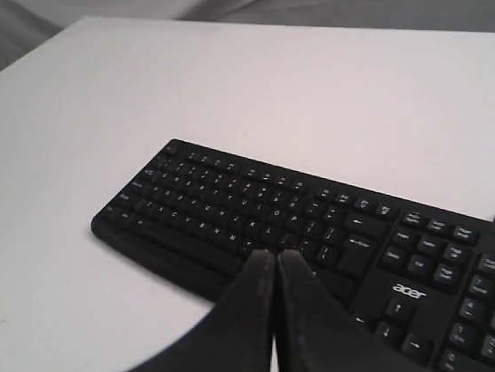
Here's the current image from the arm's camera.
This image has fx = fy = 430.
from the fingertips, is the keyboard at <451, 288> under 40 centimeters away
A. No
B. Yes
B.
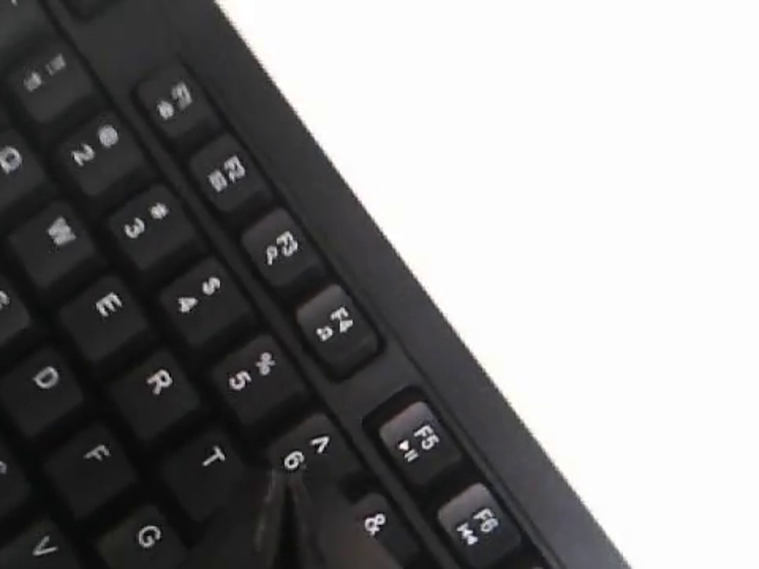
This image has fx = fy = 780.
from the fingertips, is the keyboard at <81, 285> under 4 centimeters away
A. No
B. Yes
A.
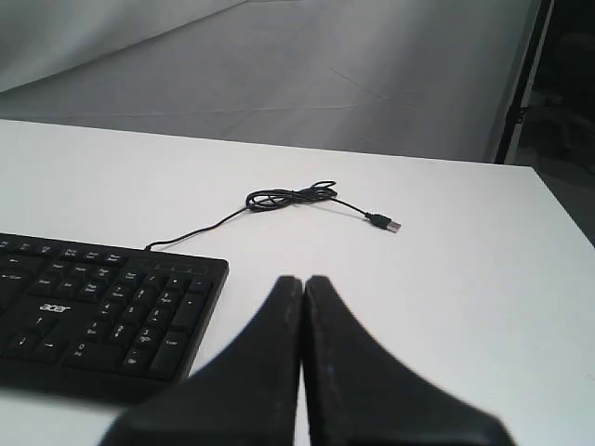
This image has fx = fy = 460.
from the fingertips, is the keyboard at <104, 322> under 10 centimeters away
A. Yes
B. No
B.
